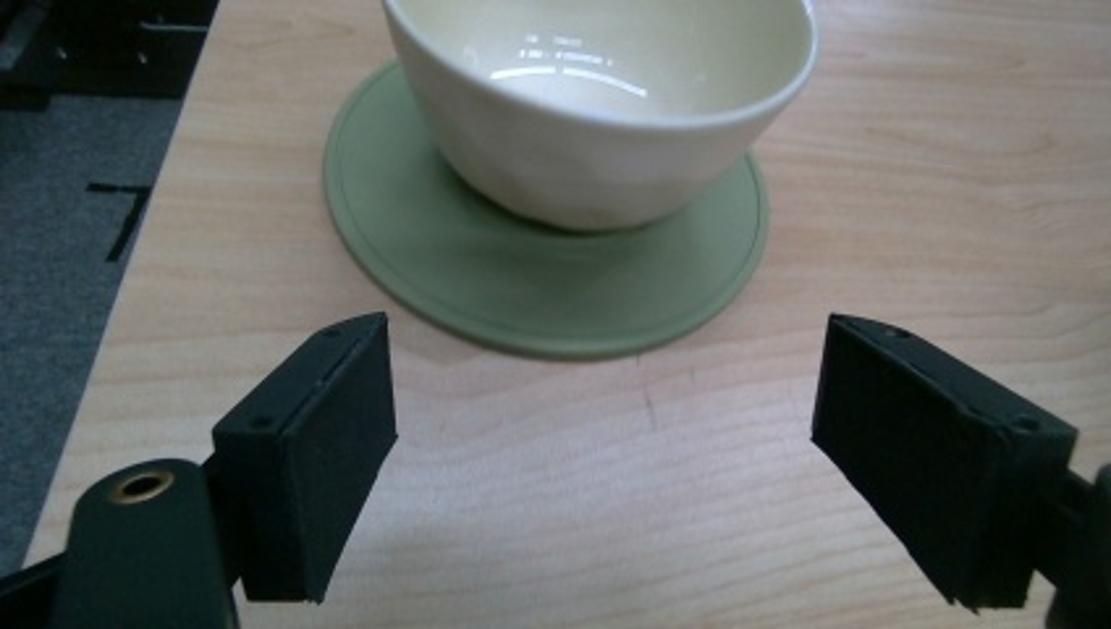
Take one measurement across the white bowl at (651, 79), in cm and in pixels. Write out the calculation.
Real size ~ 8.7 cm
Opposite edges: (425, 115), (774, 115)
Size in the image = 774 - 425 = 349 px
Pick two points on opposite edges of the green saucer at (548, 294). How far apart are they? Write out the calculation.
Real size ~ 14.2 cm
Opposite edges: (325, 174), (743, 285)
Size in the image = sqrt((743 - 325)**2 + (285 - 174)**2) = 432 px
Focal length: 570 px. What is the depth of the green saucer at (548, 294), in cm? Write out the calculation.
Distance = focal length * real size / size in the image = 570 * 14.2 / 432 = 18.7 cm
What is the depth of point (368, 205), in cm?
18.2
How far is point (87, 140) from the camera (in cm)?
96.8
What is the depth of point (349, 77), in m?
0.22
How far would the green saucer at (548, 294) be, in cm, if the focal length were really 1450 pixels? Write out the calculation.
Distance = focal length * real size / size in the image = 1450 * 14.2 / 432 = 47.7 cm
